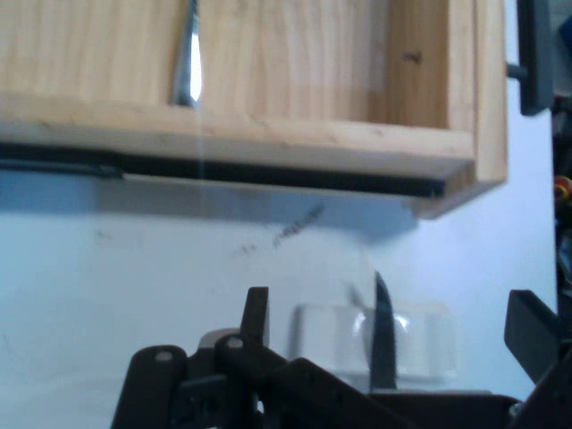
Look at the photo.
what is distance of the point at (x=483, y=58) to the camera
The picture puts the point at (x=483, y=58) at a depth of 28.7 cm.
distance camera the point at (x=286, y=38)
Relative to the camera, the point at (x=286, y=38) sits at a depth of 38.1 cm.
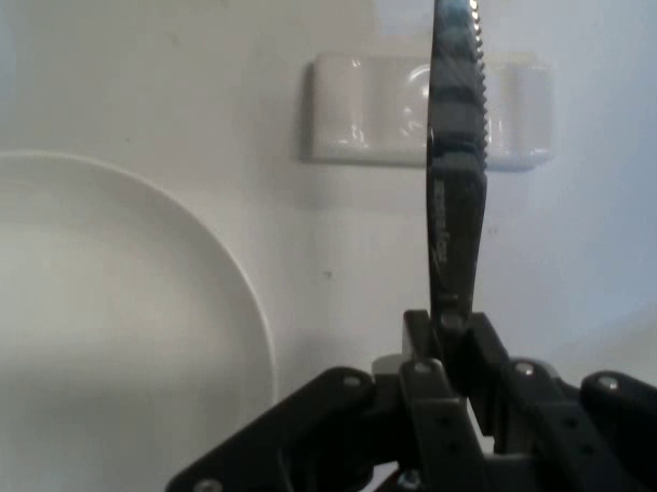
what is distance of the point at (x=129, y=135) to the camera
The picture puts the point at (x=129, y=135) at a depth of 27.0 cm.
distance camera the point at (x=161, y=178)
Relative to the camera, the point at (x=161, y=178) sits at a depth of 27.1 cm.
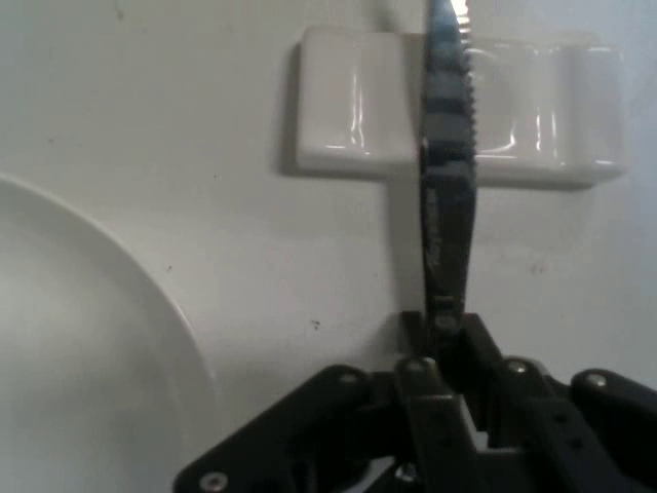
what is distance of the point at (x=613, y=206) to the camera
The picture puts the point at (x=613, y=206) at a depth of 20.5 cm.
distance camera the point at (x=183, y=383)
Relative to the camera, the point at (x=183, y=383) sits at a depth of 18.2 cm.
